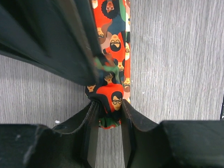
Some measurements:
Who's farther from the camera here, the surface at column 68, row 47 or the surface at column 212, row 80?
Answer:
The surface at column 212, row 80.
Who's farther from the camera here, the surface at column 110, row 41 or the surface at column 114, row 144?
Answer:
The surface at column 114, row 144.
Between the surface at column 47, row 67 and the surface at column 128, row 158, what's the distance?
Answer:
3.0 inches.
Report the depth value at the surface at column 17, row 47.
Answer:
2.9 inches.
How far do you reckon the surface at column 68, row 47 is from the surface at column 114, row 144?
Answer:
5.1 inches.
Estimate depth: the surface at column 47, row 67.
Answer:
3.4 inches.
